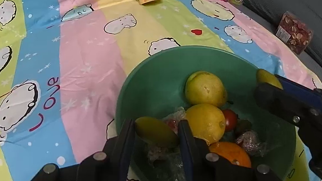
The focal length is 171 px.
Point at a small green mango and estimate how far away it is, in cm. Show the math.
Location: (156, 132)
Edges: (153, 145), (159, 119)
Size in pixels = √((159 - 153)² + (145 - 119)²) = 27 px
Real size ≈ 1.9 cm
Depth = focal length × real size / size in pixels = 171 × 1.9 / 27 = 12.0 cm
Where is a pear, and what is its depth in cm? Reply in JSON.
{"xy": [204, 89], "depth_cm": 21.5}
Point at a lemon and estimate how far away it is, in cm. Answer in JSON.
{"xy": [205, 122], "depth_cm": 18.0}
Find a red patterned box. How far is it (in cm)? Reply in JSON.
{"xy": [294, 36], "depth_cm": 41.6}
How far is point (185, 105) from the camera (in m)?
0.248
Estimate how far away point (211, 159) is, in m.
0.075
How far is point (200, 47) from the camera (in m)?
0.229
